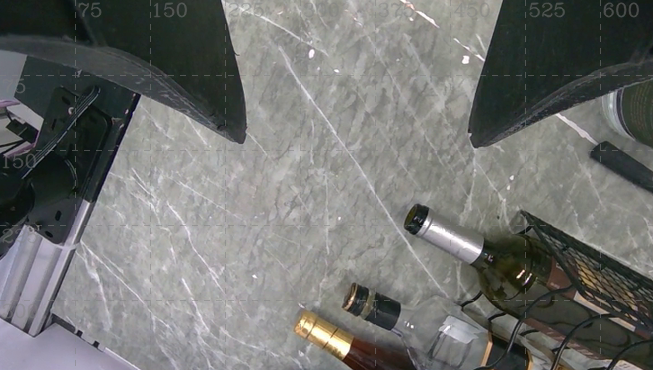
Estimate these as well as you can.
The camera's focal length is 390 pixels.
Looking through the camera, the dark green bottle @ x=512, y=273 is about 332 mm away.
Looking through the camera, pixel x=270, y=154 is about 414 mm away.
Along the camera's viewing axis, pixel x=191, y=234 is 472 mm out.
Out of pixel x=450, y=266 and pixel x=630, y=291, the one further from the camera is pixel x=450, y=266.
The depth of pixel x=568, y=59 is 82 mm.
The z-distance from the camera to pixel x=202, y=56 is 105 mm.
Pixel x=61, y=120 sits 437 mm from the camera.
